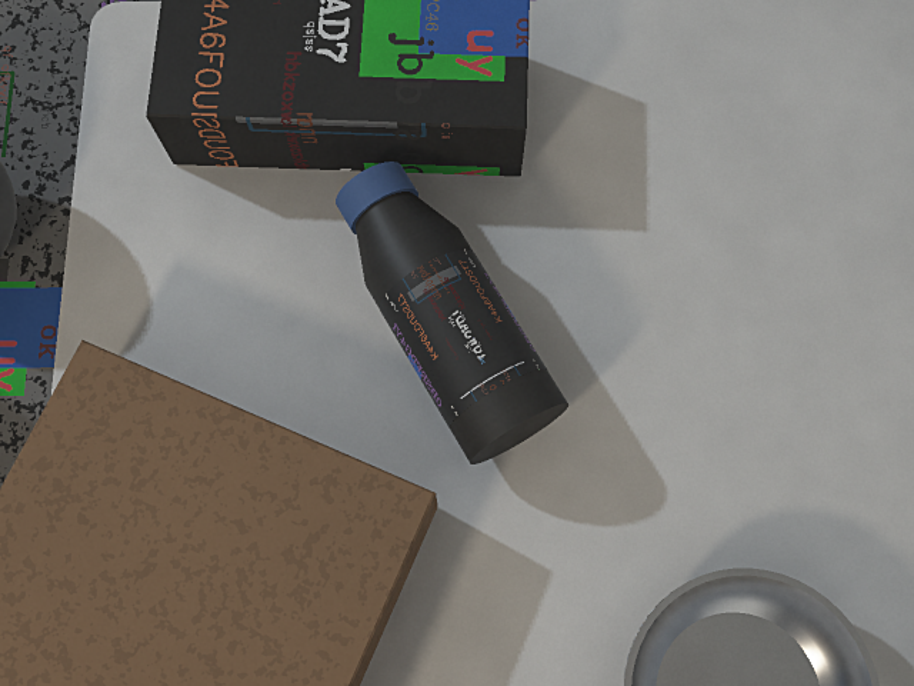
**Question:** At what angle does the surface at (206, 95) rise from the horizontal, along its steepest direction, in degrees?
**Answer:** 0

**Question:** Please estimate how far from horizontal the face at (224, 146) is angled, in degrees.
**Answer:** 90

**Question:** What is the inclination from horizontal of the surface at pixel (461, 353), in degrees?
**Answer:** 16

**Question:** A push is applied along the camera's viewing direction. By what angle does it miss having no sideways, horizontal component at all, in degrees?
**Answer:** 16

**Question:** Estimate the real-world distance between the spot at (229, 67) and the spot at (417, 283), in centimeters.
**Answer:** 11.4

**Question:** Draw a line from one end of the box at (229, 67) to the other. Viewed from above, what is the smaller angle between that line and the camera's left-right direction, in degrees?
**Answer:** 2

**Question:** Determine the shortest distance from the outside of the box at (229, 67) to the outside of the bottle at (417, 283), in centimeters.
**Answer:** 0.8

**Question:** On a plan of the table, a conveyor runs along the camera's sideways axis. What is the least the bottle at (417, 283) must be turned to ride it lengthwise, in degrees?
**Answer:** 60

